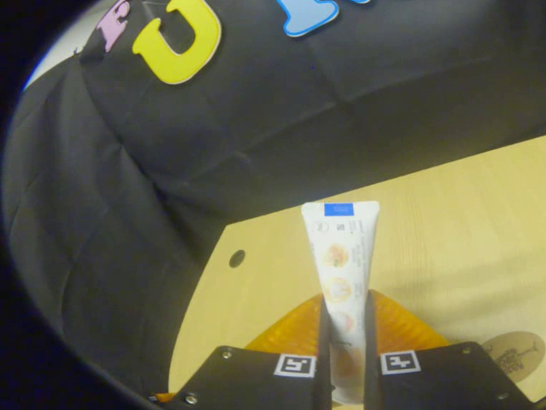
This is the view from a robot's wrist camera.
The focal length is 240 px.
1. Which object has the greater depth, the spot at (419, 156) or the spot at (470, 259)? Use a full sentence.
Looking at the spot at (419, 156) and the spot at (470, 259), the one further back is the spot at (419, 156).
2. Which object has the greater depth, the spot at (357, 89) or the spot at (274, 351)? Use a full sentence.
Looking at the spot at (357, 89) and the spot at (274, 351), the one further back is the spot at (357, 89).
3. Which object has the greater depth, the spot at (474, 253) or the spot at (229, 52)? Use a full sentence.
Looking at the spot at (474, 253) and the spot at (229, 52), the one further back is the spot at (229, 52).
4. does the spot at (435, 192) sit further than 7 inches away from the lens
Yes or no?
Yes.
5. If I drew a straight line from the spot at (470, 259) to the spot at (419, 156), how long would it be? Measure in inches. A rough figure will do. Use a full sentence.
The spot at (470, 259) and the spot at (419, 156) are 10 inches apart.
